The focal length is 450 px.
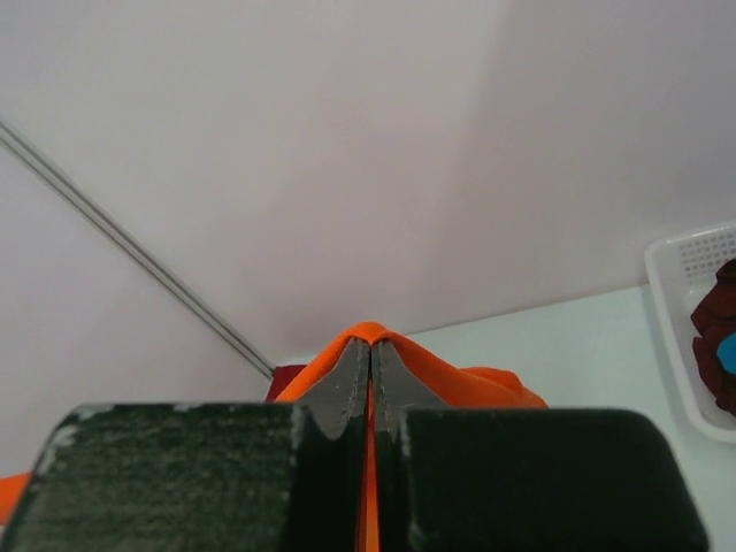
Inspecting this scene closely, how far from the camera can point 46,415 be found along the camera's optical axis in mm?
795

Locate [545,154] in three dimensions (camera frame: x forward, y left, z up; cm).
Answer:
(67.7, -26.1, 19.6)

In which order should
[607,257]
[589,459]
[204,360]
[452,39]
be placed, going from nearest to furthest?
[589,459] → [452,39] → [607,257] → [204,360]

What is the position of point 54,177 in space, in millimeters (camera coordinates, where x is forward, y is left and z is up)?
(890, 636, 214)

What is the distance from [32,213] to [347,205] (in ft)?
1.992

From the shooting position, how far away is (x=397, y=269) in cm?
90.5

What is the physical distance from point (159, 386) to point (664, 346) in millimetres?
981

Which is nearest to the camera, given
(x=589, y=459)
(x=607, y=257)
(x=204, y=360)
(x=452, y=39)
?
(x=589, y=459)

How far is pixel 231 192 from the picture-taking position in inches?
33.11

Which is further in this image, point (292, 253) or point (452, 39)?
point (292, 253)

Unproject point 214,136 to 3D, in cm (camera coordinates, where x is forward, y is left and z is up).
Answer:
(76.2, 27.0, 25.2)

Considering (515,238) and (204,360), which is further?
(204,360)

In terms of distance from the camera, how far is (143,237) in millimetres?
980

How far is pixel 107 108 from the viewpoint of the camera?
0.765 m

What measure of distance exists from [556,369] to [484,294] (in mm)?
201

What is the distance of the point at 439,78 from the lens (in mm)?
626

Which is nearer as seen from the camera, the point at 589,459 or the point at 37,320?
the point at 589,459

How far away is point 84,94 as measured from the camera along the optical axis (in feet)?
2.472

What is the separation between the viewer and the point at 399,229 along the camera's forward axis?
32.67 inches

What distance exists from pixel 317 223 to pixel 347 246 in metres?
0.075

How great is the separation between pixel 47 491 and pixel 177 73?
793 millimetres

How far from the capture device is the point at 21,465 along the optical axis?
0.749 meters

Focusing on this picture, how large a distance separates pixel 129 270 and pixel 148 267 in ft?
0.136
